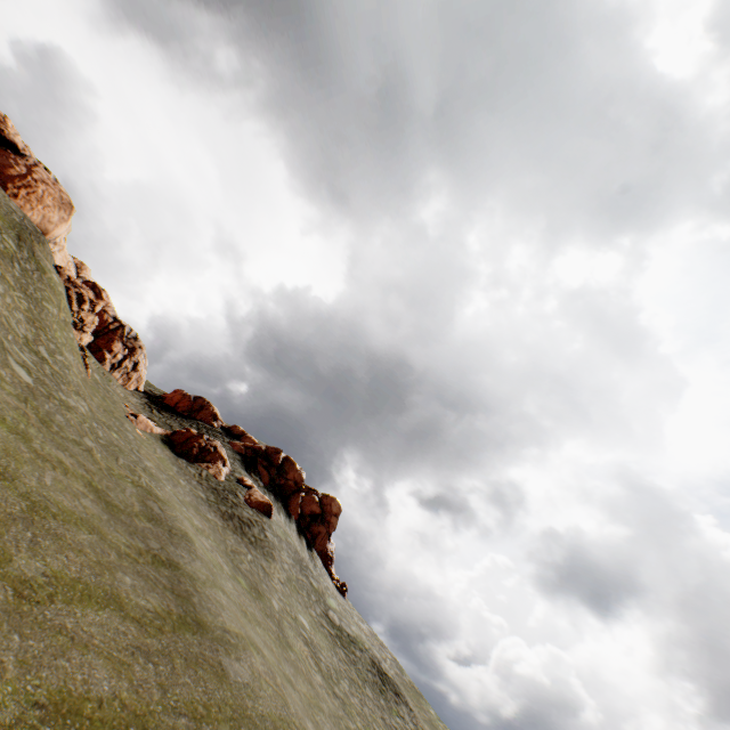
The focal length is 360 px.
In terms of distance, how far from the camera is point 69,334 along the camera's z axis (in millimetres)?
25562

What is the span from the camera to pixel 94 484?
14148mm

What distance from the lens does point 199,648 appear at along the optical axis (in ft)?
32.9

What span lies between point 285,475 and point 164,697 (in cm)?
3613

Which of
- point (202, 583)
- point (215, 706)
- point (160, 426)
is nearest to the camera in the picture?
point (215, 706)

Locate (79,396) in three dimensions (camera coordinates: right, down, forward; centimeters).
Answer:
(-1622, 178, 2072)

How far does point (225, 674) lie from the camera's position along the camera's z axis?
9.91 m

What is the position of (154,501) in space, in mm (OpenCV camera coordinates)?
(-10135, 6564, 17578)

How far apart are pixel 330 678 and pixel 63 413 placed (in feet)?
63.6

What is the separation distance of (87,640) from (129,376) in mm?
38179

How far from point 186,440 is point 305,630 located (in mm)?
19410

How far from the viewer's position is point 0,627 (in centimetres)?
634

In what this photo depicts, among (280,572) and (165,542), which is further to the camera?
(280,572)

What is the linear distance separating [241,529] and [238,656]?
55.3 ft

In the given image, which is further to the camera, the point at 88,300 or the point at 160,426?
the point at 160,426

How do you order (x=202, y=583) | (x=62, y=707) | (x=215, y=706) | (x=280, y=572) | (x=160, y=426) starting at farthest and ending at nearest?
1. (x=160, y=426)
2. (x=280, y=572)
3. (x=202, y=583)
4. (x=215, y=706)
5. (x=62, y=707)

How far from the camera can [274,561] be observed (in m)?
26.4

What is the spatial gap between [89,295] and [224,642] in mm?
33266

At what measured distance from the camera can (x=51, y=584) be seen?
8.09m

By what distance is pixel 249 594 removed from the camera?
1884cm

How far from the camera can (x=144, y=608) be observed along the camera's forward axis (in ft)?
32.4

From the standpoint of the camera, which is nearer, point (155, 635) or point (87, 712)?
point (87, 712)

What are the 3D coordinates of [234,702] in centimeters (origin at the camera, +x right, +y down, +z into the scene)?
(-329, 848, 919)
